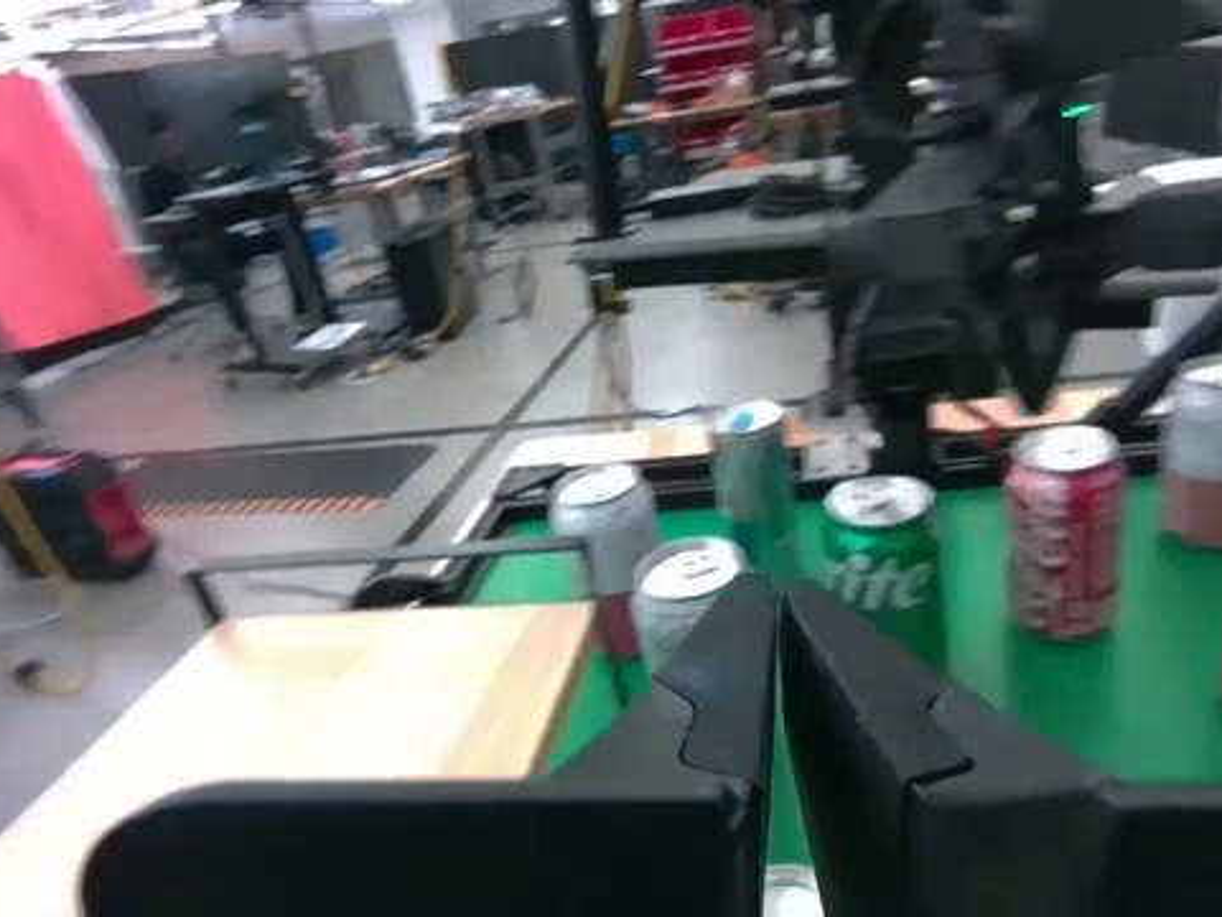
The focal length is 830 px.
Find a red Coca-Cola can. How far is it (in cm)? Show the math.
Pixel: (1062, 487)
Edge pixels: (1064, 426), (1064, 638)
Apparent size = 638 - 426 = 212 px
Actual size ≈ 12.8 cm
Depth = focal length × actual size / apparent size = 830 × 12.8 / 212 = 50.1 cm
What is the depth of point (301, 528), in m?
2.67
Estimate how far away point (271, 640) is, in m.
0.38
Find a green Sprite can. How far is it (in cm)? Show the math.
Pixel: (882, 548)
Edge pixels: (823, 573), (938, 573)
Apparent size = 938 - 823 = 115 px
Actual size ≈ 6.2 cm
Depth = focal length × actual size / apparent size = 830 × 6.2 / 115 = 44.7 cm
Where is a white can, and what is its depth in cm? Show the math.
Pixel: (688, 571)
Edge pixels: (637, 632), (715, 538)
Apparent size = √((715 - 637)² + (632 - 538)²) = 122 px
Actual size ≈ 6.4 cm
Depth = focal length × actual size / apparent size = 830 × 6.4 / 122 = 43.5 cm
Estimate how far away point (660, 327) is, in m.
4.02
